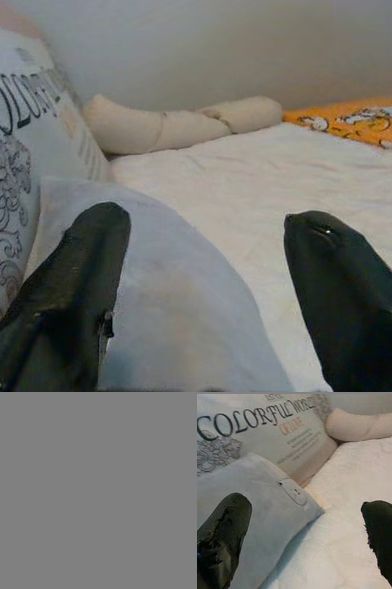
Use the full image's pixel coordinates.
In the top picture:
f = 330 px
Question: What's the depth to the cushion at x=168, y=310 (millimeters)?
Answer: 187

Question: Point x=198, y=272 is it farther from camera than point x=219, y=176? Write 1 for yes and 0 for no.
Answer: 0

Question: Tell me the distance between the camera and point x=387, y=216. (in millimeters)
Answer: 606

Question: Which of point x=201, y=326 and point x=98, y=341 is the camera farther from?
Answer: point x=201, y=326

Question: distance from camera to point x=110, y=312 (millimeters)?
Answer: 81

Question: Quick check: how far is the cushion at x=168, y=310 from point x=387, y=216 (millimeters)?
Answer: 551

